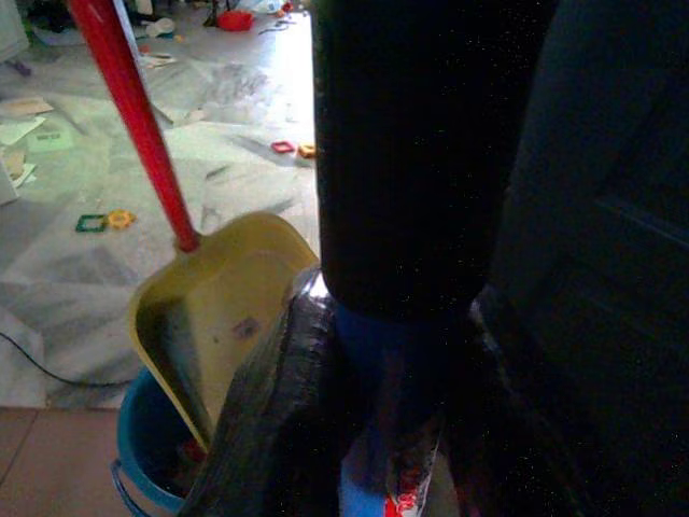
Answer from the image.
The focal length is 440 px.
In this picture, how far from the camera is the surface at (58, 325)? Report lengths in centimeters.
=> Its depth is about 89.8 cm.
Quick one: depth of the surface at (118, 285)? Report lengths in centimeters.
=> It's roughly 98.6 cm from the lens.
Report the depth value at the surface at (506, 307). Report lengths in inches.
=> 2.7 in.
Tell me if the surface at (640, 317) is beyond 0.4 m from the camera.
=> Yes
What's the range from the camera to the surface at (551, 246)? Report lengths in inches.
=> That's 20.8 in.
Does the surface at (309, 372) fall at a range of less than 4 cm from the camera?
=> No
